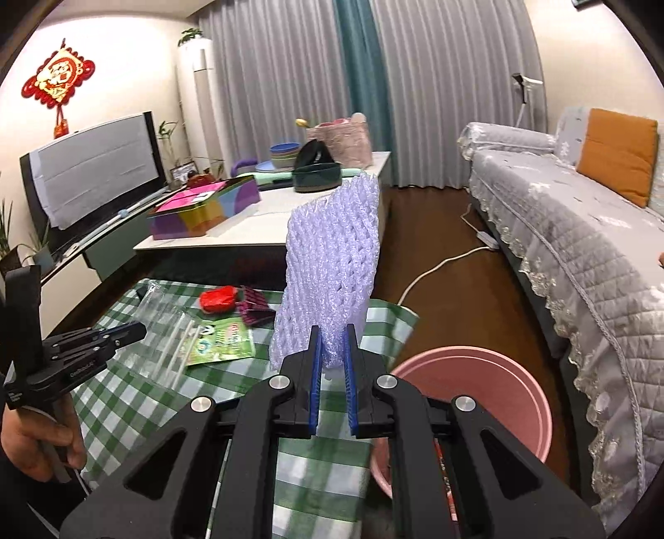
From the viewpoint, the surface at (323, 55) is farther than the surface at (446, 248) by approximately 0.4 metres.
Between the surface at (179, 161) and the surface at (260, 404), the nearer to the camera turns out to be the surface at (260, 404).
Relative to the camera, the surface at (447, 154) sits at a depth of 1.8 metres.
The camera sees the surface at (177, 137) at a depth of 1.6 metres.
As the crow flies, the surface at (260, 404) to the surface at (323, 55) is 2.3 metres.
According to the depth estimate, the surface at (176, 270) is 0.5 metres from the camera.
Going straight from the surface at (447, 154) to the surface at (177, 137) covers 2.3 metres.
